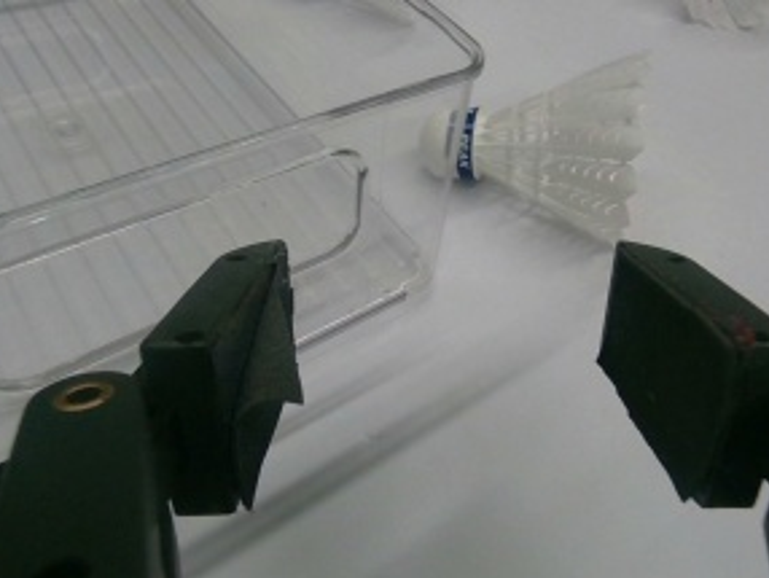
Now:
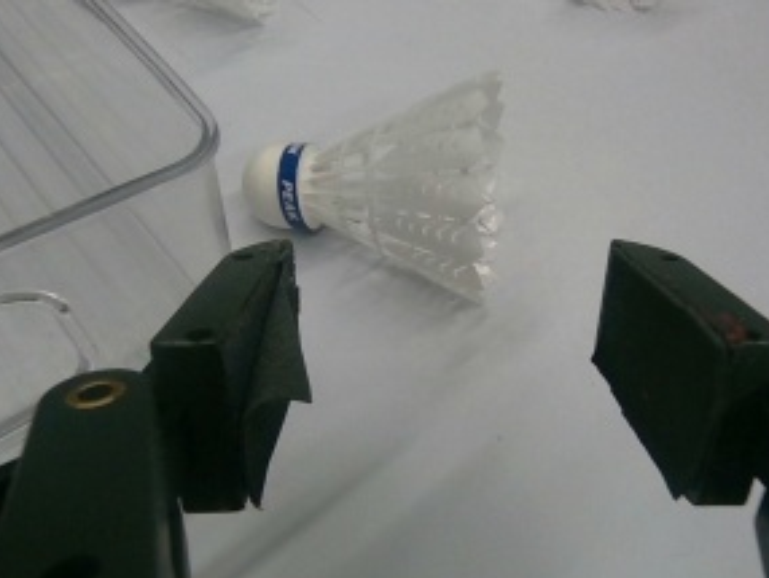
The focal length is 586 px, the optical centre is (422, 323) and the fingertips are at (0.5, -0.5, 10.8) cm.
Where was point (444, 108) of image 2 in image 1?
[603, 77]
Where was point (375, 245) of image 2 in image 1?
[532, 192]
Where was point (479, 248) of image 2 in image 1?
[634, 187]
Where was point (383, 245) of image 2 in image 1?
[540, 191]
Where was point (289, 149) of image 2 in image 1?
[466, 108]
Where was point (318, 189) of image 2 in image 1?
[489, 142]
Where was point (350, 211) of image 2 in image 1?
[518, 159]
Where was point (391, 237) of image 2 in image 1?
[549, 184]
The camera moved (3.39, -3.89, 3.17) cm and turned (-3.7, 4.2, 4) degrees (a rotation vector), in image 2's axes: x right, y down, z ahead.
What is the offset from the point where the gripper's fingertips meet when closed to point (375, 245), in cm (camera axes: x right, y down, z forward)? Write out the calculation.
Match in image 1: (532, 192)
Lens distortion: small
Without the rotation = (532, 192) rotated by (3.7, -4.2, -4) degrees = (479, 147)
Shift in x = 479 - 375 = 104 px
Pixels from centre = 479 - 422 = 57 px
Depth = (focal length · move right - pixels from centre · move ahead) / shift = (586 · 3.39 - 57 · 3.17) / 104 = (1986.54 - 180.69) / 104 = 1805.85 / 104 = 17.4 cm
Right of the camera = (x - centre x) · depth / focal length = (375 - 422) · 17.4 / 586 = -1.4 cm
Down from the camera = (y - centre y) · depth / focal length = (245 - 323) · 17.4 / 586 = -2.3 cm
From the fingertips = (right, down, depth) - fingertips = (-1.4, -2.3, 17.4) - (0.5, -0.5, 10.8) = (-1.9, -1.8, 6.6) cm
Between the fingers? no
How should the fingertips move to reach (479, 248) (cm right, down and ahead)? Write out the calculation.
Match in image 1: (634, 187)
Lens distortion: small
Without the rotation = (634, 187) rotated by (3.7, -4.2, -4) degrees = (579, 137)
Shift in y = 137 - 248 = -111 px
Pixels from centre = 137 - 323 = -186 px
Depth = (focal length · move down - pixels from centre · move ahead) / shift = (586 · (-3.89) - (-186) · 3.17) / (-111) = (-2279.54 - (-589.62)) / (-111) = -1689.92 / (-111) = 15.2 cm
Right of the camera = (x - centre x) · depth / focal length = (479 - 422) · 15.2 / 586 = 1.5 cm
Down from the camera = (y - centre y) · depth / focal length = (248 - 323) · 15.2 / 586 = -1.9 cm
From the fingertips = (right, down, depth) - fingertips = (1.5, -1.9, 15.2) - (0.5, -0.5, 10.8) = (1.0, -1.4, 4.4) cm
Between the fingers? no
